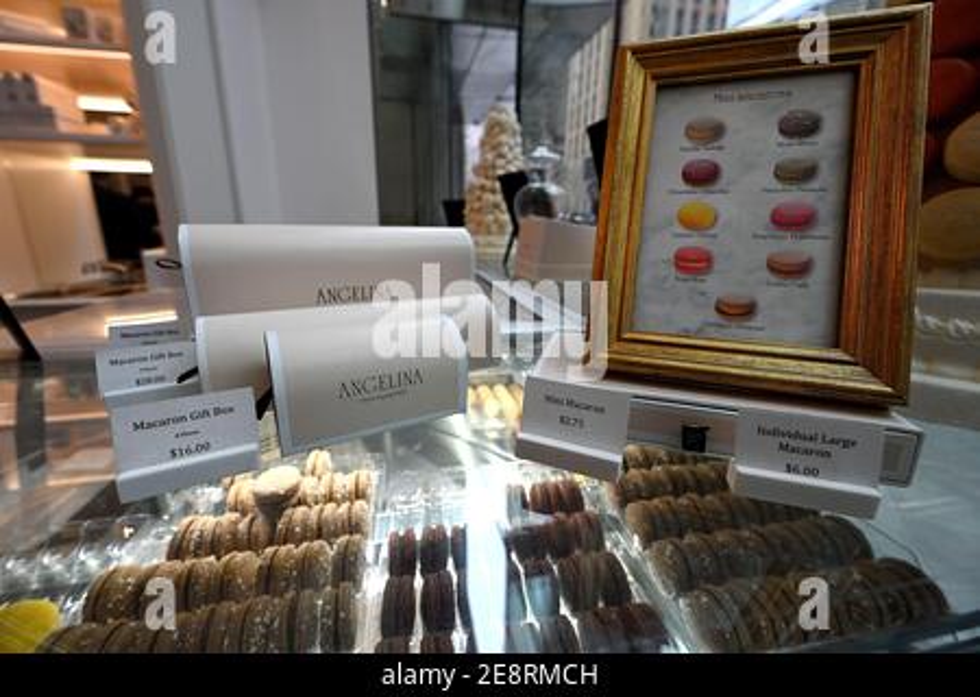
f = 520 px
| lens-to-brown chocolate macaron at (438, 602) distance | 35.4 cm. |
| estimated 3D distance, the macaron cookie at (347, 619) to the brown chocolate macaron at (438, 602) | 6.0 cm. |
| depth margin the spot at (297, 493) over the macaron cookie at (347, 619) | 9.6 cm. |
